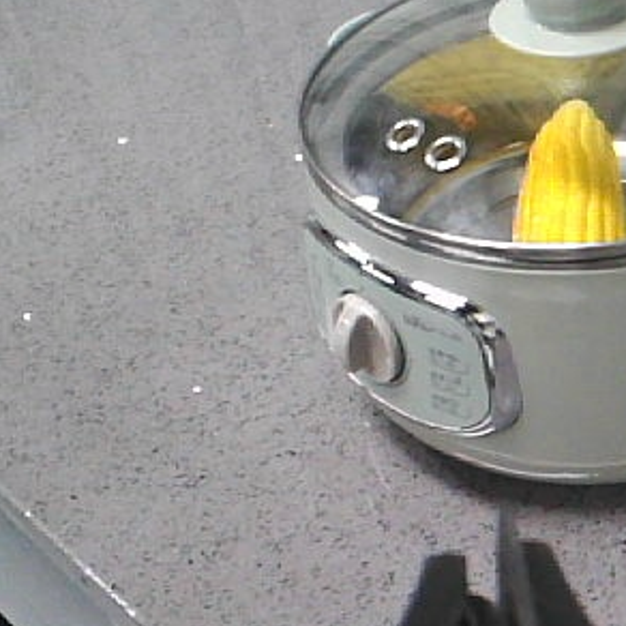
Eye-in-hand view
In reality, the chrome knob seen at 365,344 is 4.0 cm wide.
The segment joining the chrome knob seen at 365,344 and the corn seen at 571,200 has a length of 11.3 cm.
